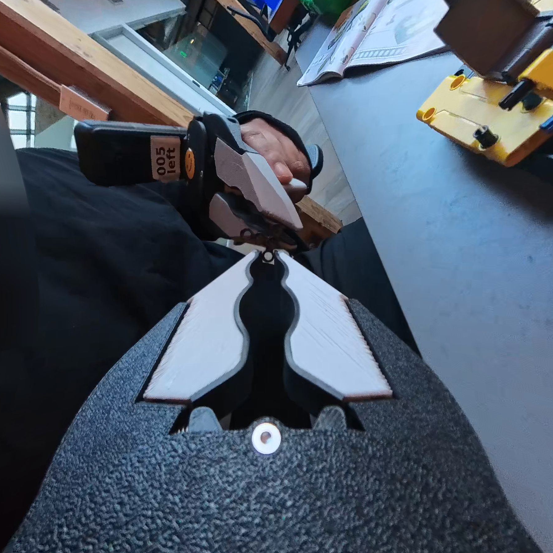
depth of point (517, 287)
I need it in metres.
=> around 0.107 m
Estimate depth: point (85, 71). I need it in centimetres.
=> around 68.7 cm
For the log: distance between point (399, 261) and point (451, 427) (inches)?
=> around 4.5 in
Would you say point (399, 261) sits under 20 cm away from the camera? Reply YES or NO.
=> YES
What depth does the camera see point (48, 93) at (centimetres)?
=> around 70.4 cm
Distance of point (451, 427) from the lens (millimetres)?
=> around 59 mm
